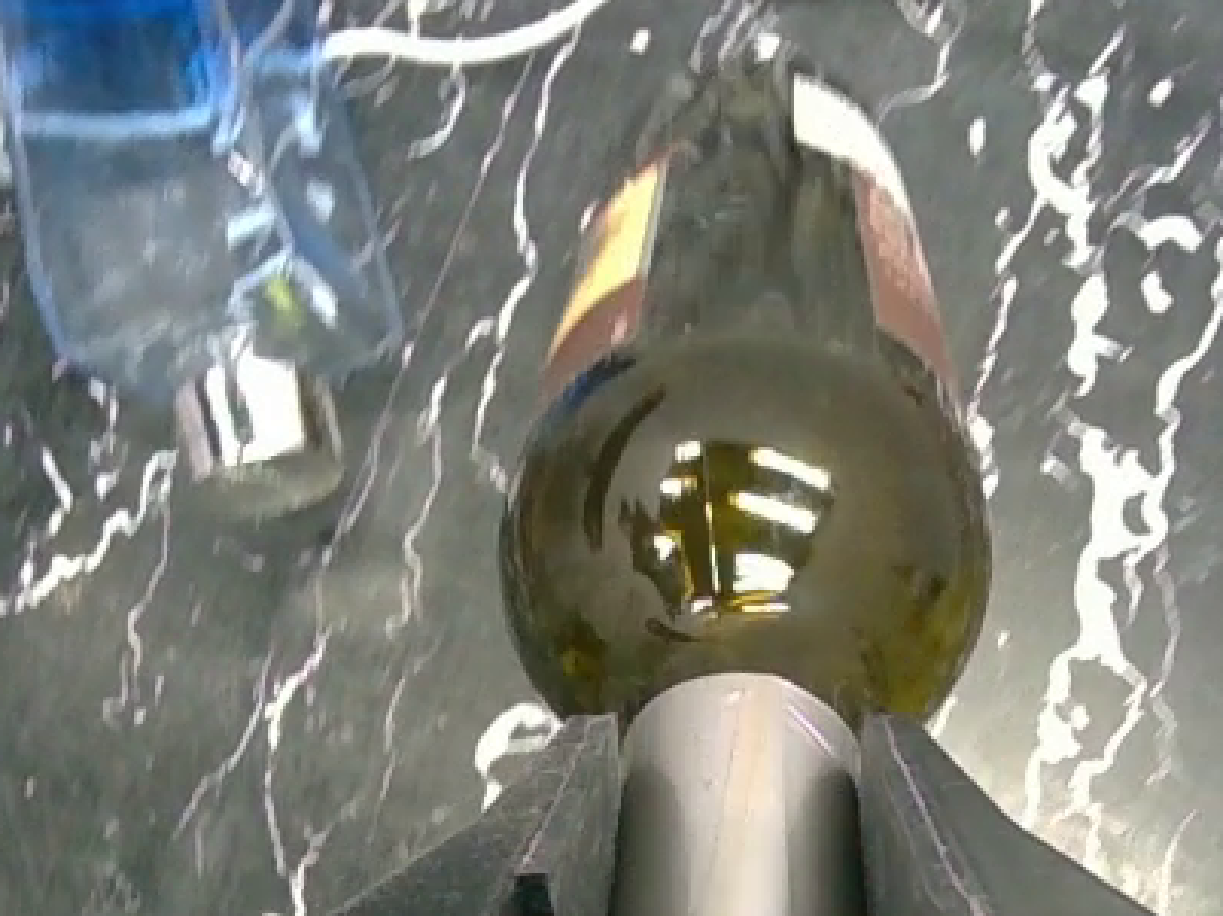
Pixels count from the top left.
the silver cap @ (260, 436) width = 33 millimeters
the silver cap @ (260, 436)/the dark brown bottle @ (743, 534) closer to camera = the dark brown bottle
